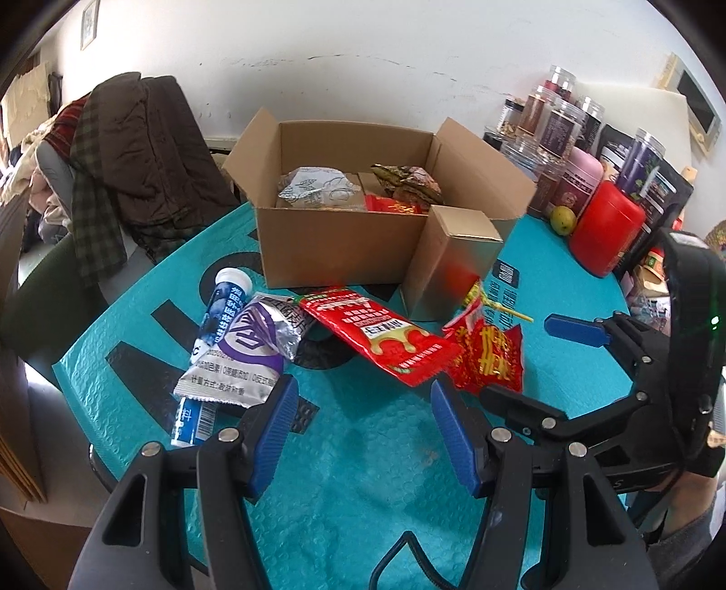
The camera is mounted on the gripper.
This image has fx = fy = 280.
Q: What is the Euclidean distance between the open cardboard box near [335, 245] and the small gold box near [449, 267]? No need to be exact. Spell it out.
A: nine centimetres
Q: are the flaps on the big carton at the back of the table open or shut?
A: open, flaps spread out
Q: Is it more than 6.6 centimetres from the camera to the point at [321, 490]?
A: yes
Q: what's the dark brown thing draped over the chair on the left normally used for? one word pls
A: Wearing
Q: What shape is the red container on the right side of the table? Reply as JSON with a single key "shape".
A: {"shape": "cylinder"}
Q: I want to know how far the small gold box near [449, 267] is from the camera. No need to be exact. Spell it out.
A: nineteen centimetres
